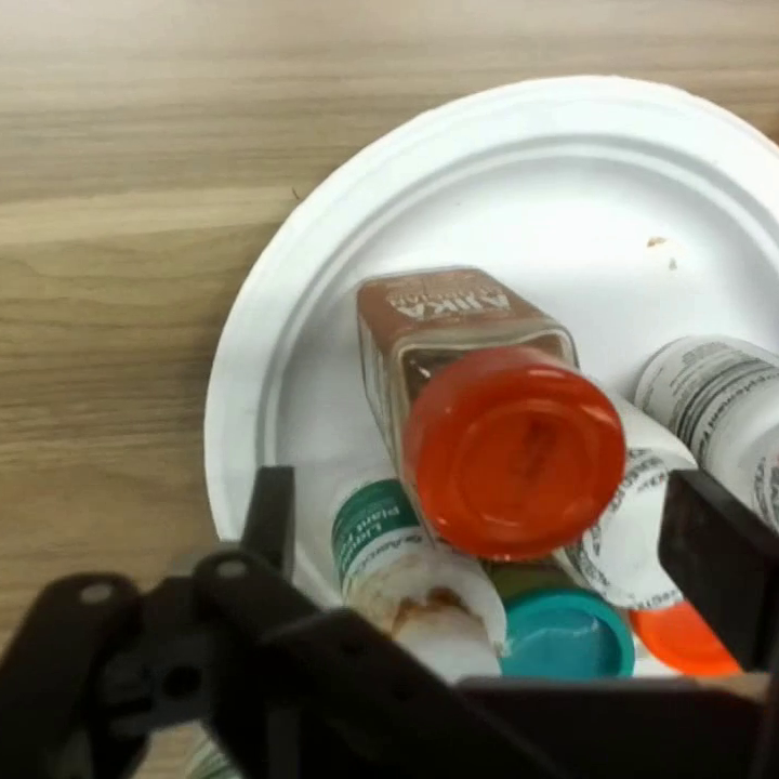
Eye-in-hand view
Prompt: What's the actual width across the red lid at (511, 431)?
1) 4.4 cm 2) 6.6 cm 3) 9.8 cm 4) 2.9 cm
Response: 1)

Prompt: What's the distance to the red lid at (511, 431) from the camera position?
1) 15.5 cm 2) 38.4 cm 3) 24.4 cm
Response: 1)

